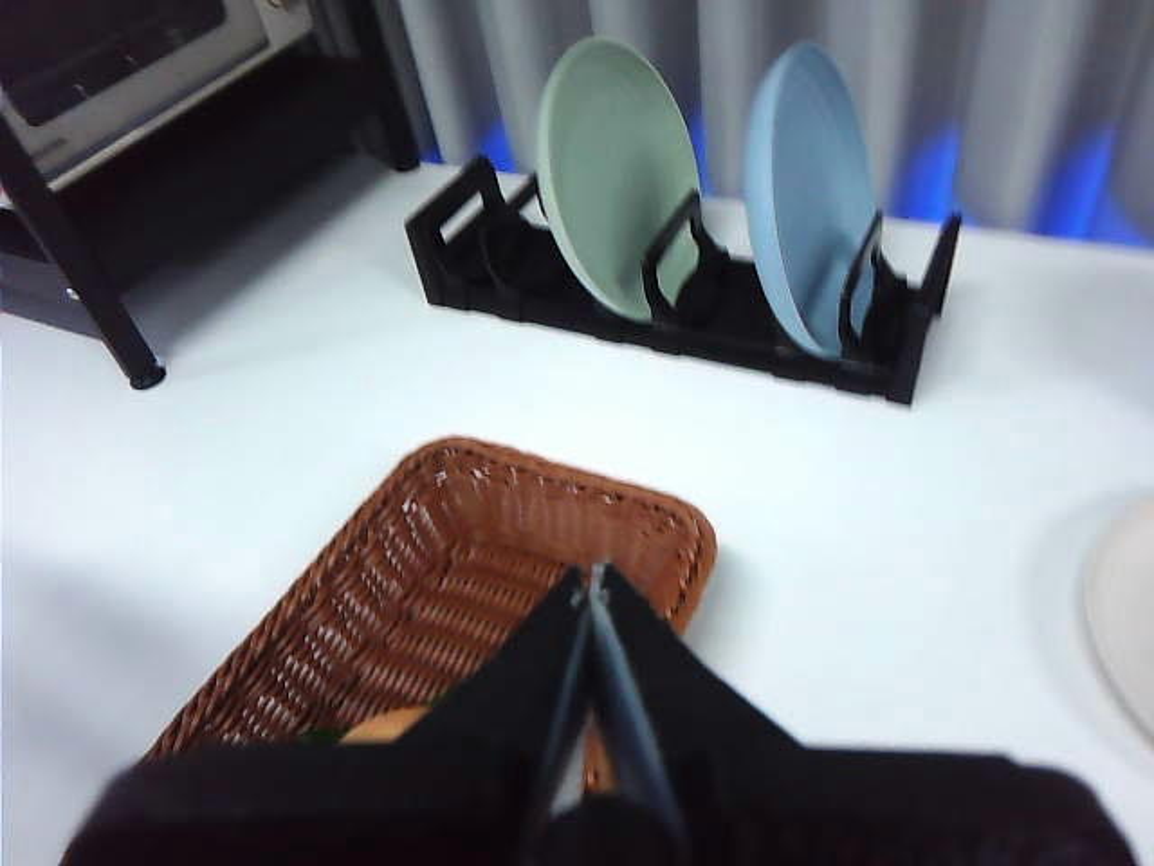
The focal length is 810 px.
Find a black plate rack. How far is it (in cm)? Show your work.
Pixel: (502, 266)
Edge pixels: (657, 349), (689, 196)
Apparent size = √((689 − 657)² + (349 − 196)²) = 156 px
Real size ≈ 12.4 cm
Depth = focal length × real size ÷ apparent size = 810 × 12.4 ÷ 156 = 64.4 cm
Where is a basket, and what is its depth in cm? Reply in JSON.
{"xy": [422, 585], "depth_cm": 48.0}
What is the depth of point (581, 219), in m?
0.58
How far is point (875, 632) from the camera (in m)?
0.44
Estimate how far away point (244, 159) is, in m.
0.72
